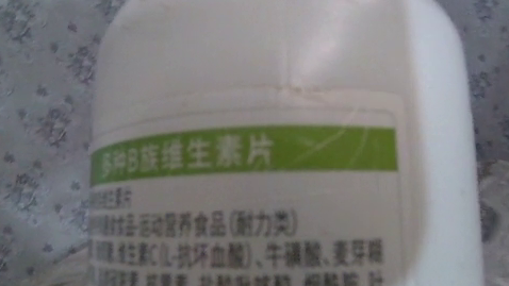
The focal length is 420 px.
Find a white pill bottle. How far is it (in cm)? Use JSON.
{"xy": [263, 117], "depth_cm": 4.4}
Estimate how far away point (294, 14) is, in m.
0.046
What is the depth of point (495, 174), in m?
0.621
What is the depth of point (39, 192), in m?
0.521
